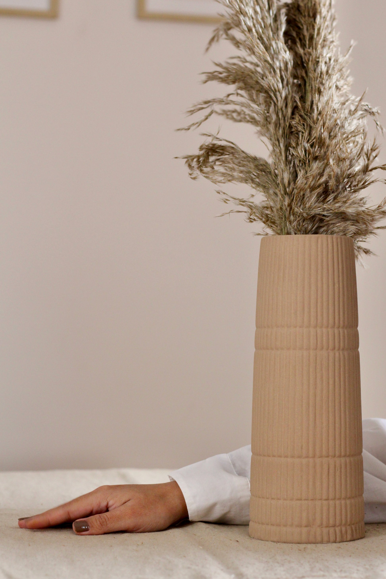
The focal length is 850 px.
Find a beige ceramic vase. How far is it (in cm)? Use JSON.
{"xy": [307, 392], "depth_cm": 82.5}
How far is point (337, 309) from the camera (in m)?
0.838
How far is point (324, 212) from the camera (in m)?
0.852
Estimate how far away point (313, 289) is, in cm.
83.7
